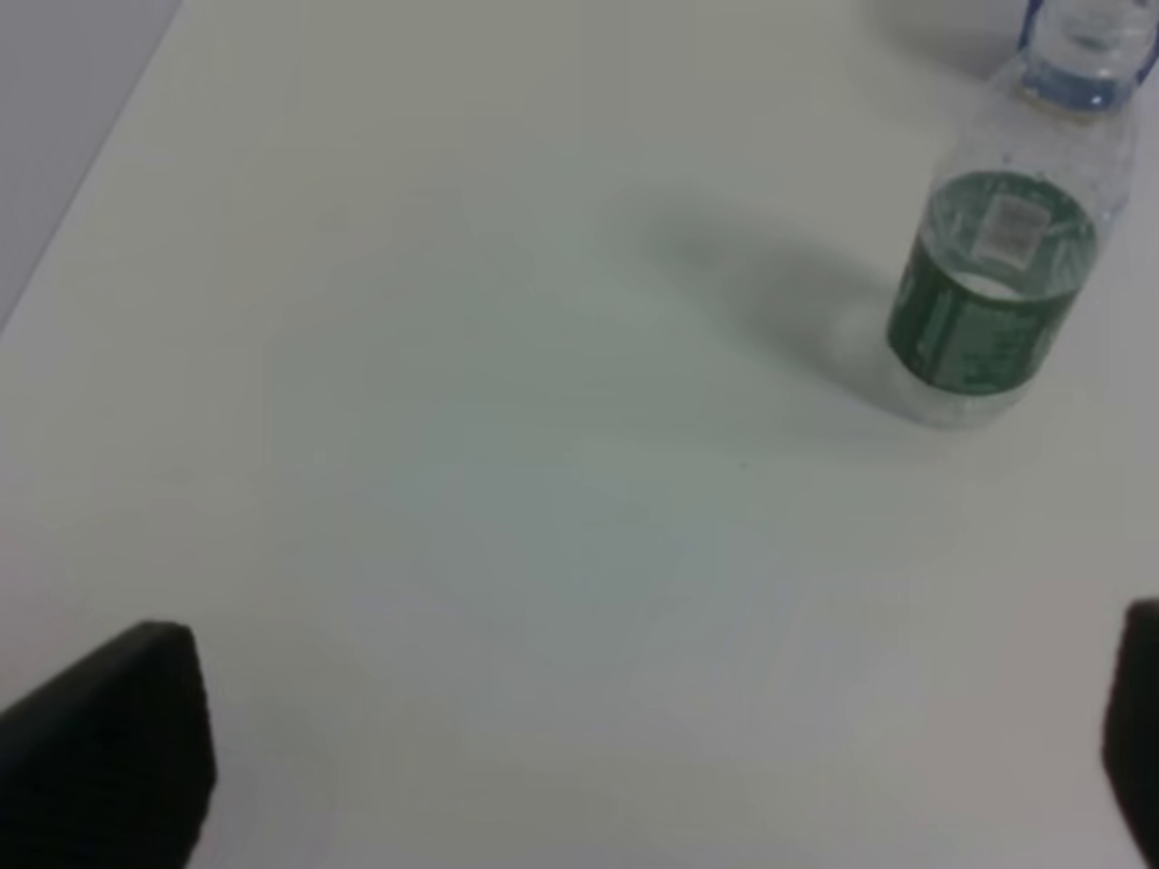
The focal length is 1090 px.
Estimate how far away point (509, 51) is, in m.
0.576
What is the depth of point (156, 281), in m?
0.468
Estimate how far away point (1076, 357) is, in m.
0.448
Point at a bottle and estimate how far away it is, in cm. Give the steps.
Location: (1033, 189)
Endpoints: (944, 162), (1106, 243)
Size in pixels = sqrt((1106 - 944)^2 + (243 - 162)^2) = 181 px
Actual size ≈ 5.6 cm
Distance = focal length * actual size / size in pixels = 1090 * 5.6 / 181 = 33.7 cm
